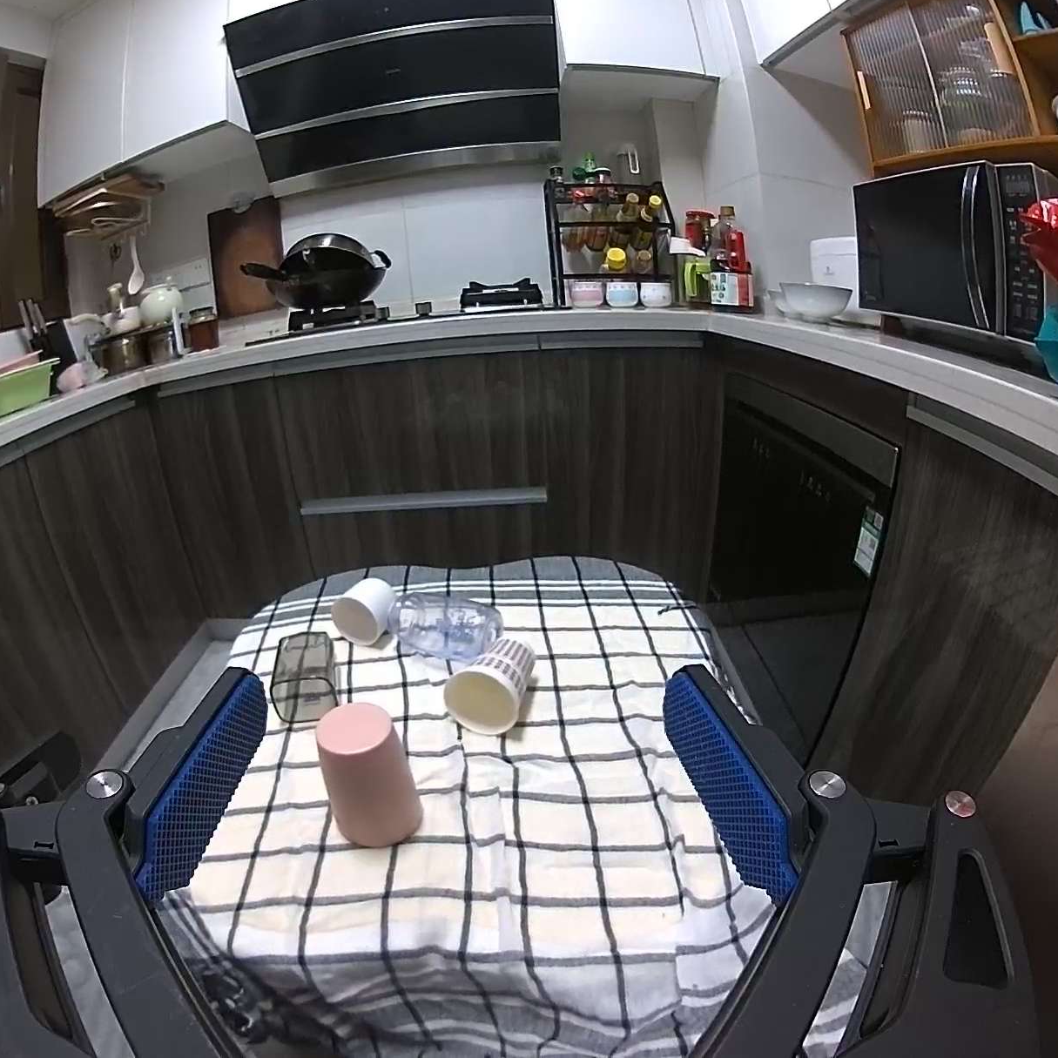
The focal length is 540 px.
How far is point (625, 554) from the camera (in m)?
1.269
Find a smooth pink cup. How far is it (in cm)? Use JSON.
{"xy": [376, 804], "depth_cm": 35.9}
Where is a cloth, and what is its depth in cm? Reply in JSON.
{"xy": [565, 902], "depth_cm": 31.3}
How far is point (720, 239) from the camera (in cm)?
102.7
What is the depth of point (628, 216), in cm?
126.6
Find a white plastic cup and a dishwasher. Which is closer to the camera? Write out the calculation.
White plastic cup: at (482, 697), depth: about 48.3 cm
Dishwasher: at (806, 481), depth: about 72.7 cm
Depths: 48.3 < 72.7
Closer: white plastic cup
